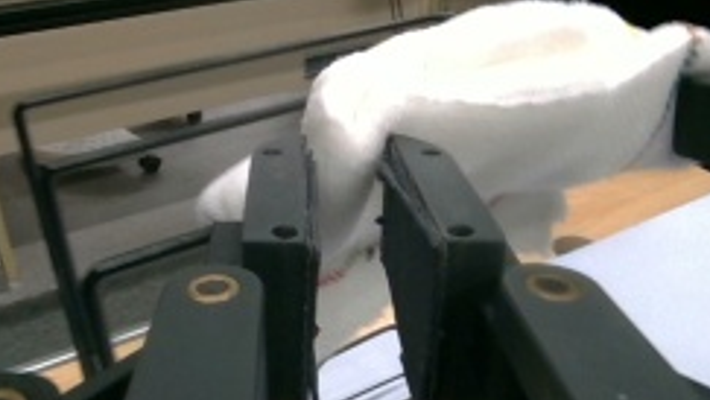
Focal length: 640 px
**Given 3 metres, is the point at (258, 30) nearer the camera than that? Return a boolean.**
true

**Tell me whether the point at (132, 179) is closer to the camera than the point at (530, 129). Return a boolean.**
false

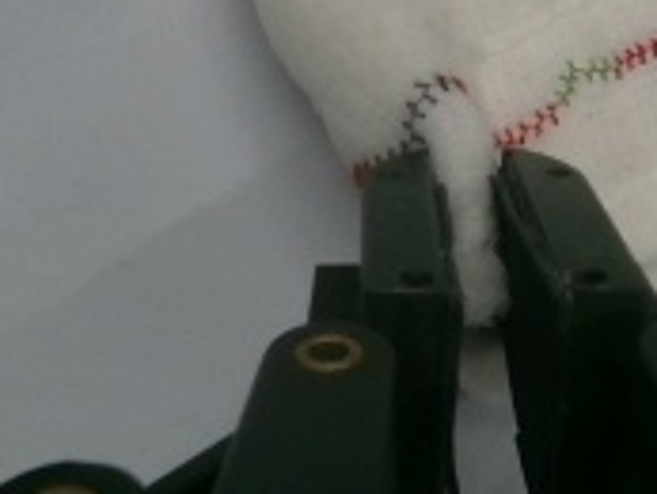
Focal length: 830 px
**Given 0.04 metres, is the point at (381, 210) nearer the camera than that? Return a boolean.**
false

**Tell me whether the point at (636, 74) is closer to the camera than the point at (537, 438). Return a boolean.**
false

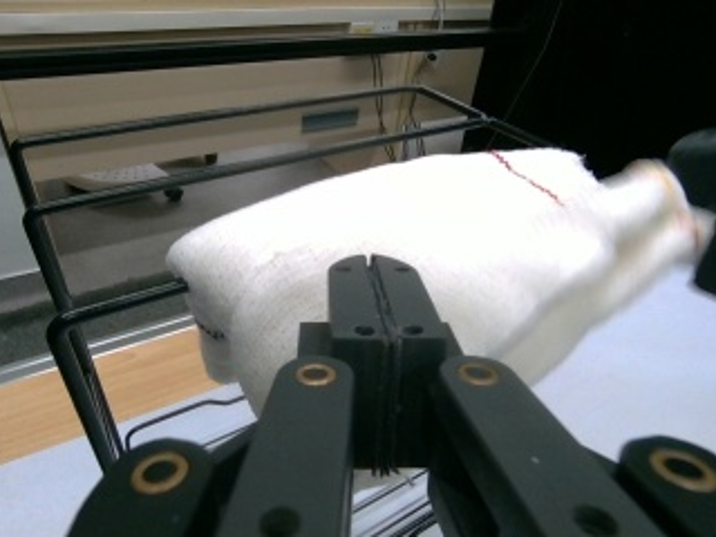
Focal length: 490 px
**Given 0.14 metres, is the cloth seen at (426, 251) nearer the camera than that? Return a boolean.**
true

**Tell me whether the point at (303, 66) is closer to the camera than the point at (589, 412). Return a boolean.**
false

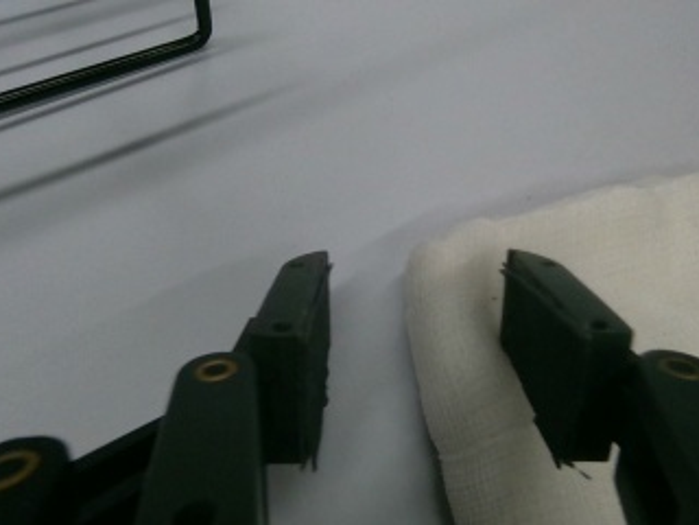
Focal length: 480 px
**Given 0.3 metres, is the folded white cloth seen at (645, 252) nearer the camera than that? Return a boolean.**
true

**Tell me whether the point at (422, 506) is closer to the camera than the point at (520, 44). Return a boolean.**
true

